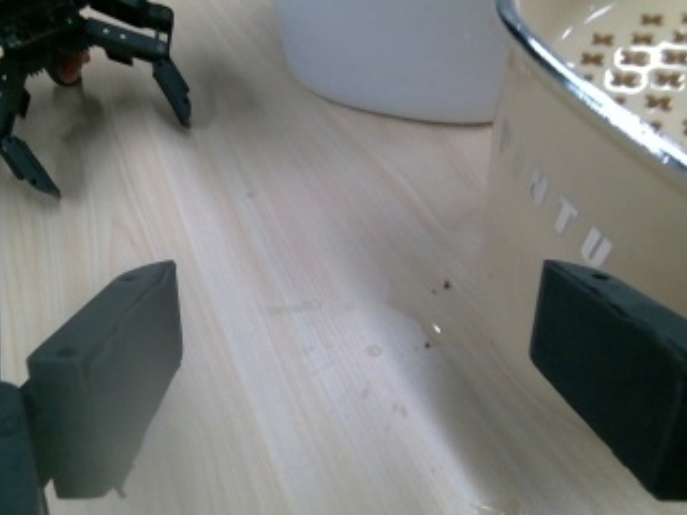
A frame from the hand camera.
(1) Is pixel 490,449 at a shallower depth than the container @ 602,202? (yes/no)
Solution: no
